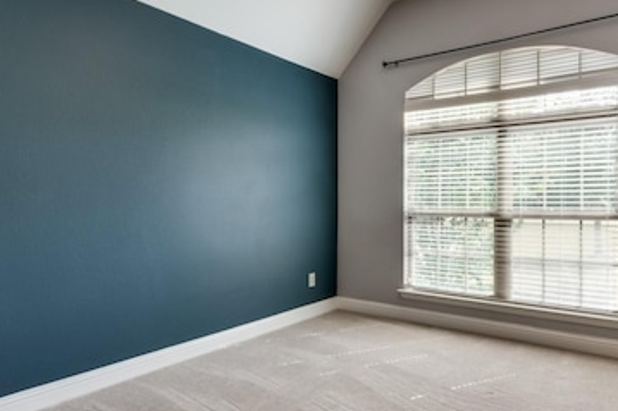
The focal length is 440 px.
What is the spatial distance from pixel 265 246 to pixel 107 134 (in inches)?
59.8

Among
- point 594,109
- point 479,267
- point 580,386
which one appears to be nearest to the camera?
point 580,386

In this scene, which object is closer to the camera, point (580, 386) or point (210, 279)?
point (580, 386)

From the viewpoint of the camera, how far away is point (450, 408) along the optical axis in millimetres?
2272

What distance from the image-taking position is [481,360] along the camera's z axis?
9.52 ft

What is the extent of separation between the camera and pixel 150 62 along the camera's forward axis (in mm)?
3057

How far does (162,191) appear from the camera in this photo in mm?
3131

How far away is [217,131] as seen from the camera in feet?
11.3

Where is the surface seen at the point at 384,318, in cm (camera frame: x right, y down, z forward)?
(74, 106, 403)

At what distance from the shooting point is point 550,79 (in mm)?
3094

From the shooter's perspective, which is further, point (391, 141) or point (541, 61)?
point (391, 141)

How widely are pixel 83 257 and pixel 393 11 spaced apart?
326cm

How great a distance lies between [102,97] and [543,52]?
3.10m

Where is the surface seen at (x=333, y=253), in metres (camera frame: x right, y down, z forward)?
(0.28, 0.48, 4.42)

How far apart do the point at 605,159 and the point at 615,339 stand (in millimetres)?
1275

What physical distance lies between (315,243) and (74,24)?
253 centimetres

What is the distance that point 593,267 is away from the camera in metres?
2.93

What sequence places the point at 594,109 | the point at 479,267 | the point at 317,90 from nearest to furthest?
the point at 594,109
the point at 479,267
the point at 317,90

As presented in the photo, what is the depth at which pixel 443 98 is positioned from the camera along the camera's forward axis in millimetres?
3696

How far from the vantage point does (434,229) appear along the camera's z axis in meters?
3.82

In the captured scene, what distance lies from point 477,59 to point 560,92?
745mm

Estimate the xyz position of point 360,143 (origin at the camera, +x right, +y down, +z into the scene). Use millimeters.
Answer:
(544, -617, 4280)

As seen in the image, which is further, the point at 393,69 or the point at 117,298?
the point at 393,69
